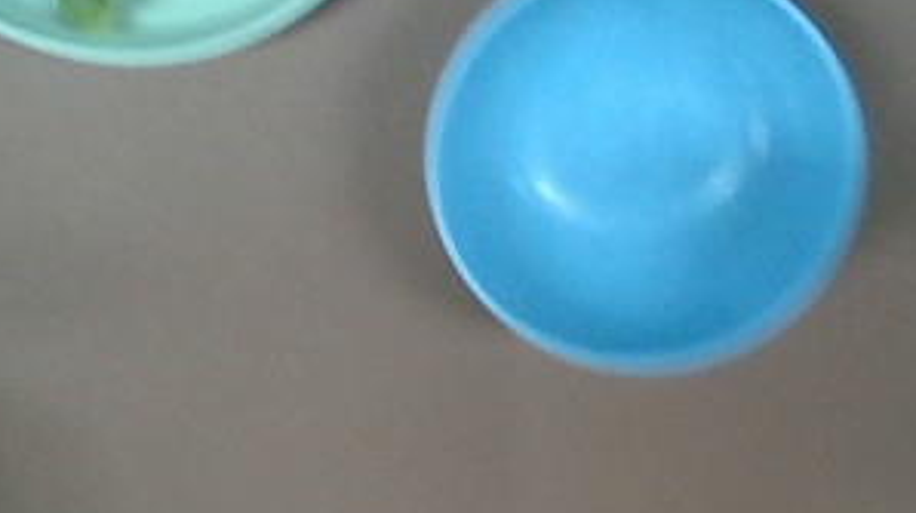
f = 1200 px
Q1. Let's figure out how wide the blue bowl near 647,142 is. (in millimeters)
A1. about 138 mm

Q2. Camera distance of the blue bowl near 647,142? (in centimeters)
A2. about 41.5 cm

